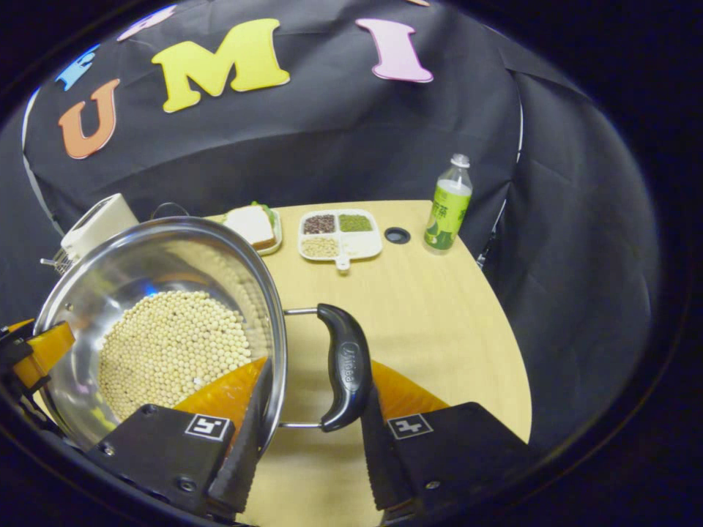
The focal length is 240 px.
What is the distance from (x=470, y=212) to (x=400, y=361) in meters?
0.762

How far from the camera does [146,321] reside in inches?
6.25

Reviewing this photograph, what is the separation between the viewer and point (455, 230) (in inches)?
16.41

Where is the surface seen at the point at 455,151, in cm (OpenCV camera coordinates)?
(35.5, -40.5, 63.4)

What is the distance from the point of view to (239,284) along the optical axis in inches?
6.51

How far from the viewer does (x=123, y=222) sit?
39.8 centimetres

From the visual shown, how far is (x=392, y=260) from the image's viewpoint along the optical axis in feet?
1.474

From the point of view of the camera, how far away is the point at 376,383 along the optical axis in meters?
0.103

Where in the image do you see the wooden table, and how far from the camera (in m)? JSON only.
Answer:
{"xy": [422, 315], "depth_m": 0.360}

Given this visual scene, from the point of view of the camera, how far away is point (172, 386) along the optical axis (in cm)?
12.5

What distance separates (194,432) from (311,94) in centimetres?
69.6

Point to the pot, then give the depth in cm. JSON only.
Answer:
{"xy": [145, 263], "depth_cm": 17.3}

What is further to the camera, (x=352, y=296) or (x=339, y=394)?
(x=352, y=296)

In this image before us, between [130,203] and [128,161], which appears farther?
[130,203]

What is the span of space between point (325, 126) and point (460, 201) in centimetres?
42.3

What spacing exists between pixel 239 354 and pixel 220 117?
0.642 meters

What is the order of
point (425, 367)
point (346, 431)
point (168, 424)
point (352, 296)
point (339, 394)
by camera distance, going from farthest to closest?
point (352, 296) → point (425, 367) → point (346, 431) → point (339, 394) → point (168, 424)

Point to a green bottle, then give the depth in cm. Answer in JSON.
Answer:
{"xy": [448, 205], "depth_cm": 37.6}

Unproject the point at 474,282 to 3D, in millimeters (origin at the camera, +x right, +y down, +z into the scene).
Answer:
(239, 40, 412)

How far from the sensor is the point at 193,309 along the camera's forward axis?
0.579ft

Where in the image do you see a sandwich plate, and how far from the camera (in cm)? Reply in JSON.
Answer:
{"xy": [253, 225], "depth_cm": 45.8}
